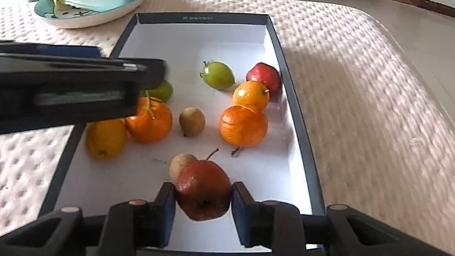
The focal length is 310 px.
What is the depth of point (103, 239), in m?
0.071
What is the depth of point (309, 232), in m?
0.085
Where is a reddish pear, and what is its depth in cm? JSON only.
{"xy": [203, 189], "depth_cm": 12.1}
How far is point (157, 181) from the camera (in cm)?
23.3
